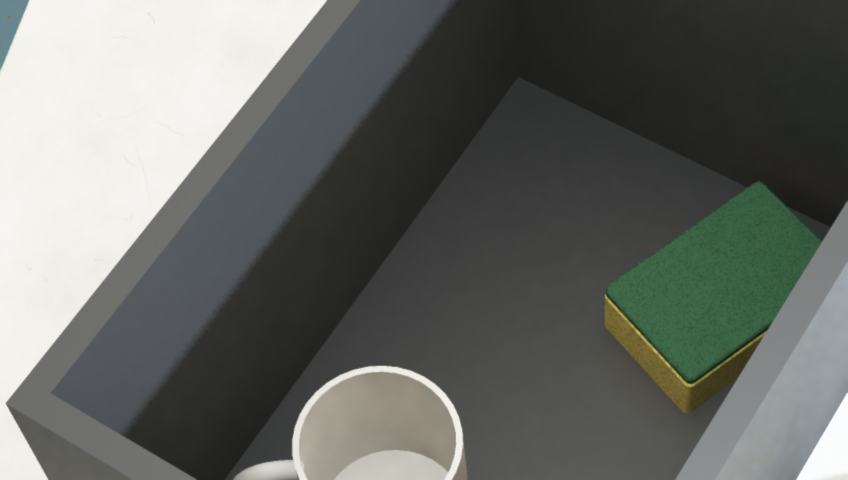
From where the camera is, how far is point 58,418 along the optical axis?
2.668 feet

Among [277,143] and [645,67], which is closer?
[277,143]

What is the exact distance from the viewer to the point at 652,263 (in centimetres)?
103.3

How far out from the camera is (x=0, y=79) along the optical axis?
1172 mm

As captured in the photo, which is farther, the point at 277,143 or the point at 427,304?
the point at 427,304

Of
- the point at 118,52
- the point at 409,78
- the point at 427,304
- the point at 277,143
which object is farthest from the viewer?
the point at 118,52

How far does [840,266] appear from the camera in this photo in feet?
2.706

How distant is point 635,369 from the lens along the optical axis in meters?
1.048

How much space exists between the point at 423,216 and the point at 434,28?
0.137 meters

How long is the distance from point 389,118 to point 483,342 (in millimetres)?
137

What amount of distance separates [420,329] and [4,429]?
0.734 ft

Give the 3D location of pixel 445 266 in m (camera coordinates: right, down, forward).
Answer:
(0.012, 0.014, 1.087)

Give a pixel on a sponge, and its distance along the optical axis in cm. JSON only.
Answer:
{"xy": [710, 295], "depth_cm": 102.1}

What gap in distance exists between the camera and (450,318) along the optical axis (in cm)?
107.0

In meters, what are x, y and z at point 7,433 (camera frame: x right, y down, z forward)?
(-0.217, 0.101, 1.057)

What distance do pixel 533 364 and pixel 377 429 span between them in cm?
9.7

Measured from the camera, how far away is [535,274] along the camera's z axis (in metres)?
1.081

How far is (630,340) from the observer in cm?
103.8
